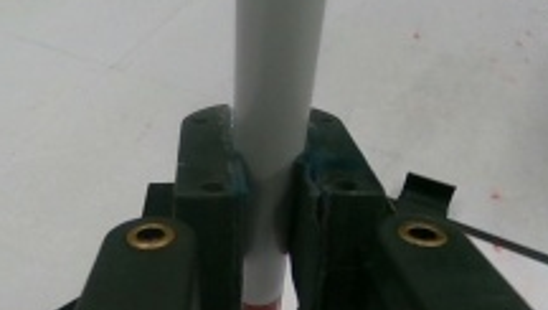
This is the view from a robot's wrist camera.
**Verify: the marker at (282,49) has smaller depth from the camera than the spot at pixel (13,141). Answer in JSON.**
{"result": true}

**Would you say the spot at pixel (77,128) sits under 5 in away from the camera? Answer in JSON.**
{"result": false}

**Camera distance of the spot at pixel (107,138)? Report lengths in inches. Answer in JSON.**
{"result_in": 8.1}

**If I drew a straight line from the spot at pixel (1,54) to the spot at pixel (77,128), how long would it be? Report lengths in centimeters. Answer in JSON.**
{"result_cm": 6.7}

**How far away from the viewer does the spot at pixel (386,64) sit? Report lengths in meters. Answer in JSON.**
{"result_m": 0.250}

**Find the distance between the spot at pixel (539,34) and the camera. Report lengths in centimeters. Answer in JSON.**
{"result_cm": 27.5}

